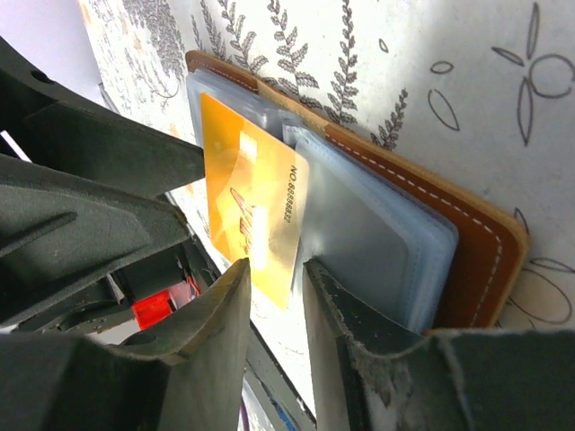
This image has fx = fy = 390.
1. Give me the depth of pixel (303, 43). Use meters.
About 0.110 m.
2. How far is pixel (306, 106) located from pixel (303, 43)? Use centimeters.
~1.8 cm
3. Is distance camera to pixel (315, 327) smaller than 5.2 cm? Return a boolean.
false
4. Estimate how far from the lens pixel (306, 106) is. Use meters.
The depth is 0.119 m.
